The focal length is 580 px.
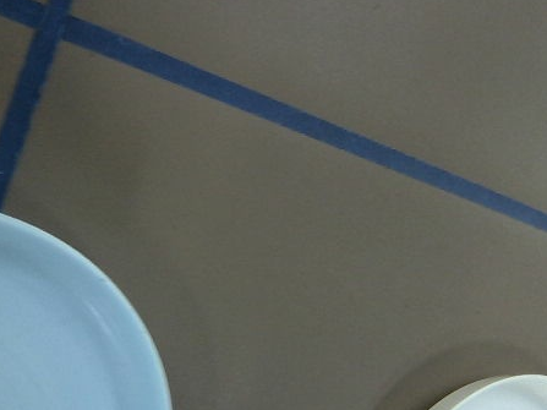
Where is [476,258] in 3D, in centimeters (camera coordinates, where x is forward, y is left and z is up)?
(30.6, -10.6, -2.8)

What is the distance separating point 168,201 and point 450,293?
0.16 m

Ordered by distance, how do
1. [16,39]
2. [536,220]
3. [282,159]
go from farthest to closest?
[536,220] > [282,159] > [16,39]

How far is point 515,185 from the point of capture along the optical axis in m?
0.32

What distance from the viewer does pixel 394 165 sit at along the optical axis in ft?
0.91

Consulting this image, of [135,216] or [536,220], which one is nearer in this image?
[135,216]

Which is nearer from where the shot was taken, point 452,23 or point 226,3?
point 226,3

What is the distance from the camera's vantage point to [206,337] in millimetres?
238

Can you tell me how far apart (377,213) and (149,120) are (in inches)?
4.59

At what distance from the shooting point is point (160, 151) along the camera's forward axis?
0.23m

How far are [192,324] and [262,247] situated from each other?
0.04m

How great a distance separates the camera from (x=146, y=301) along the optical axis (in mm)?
225

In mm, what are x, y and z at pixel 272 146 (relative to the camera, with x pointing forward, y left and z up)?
(249, 1, 25)

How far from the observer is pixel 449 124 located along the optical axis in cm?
29.4

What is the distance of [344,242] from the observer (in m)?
0.27

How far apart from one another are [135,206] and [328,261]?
9.3 centimetres

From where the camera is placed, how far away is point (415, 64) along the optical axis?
0.28 meters

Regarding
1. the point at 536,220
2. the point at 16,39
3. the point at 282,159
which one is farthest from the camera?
the point at 536,220

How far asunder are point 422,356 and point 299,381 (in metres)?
0.07

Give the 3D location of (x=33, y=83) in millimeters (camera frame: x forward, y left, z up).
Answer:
(204, 86, 44)

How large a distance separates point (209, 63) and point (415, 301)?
154mm

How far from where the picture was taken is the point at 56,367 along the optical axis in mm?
203
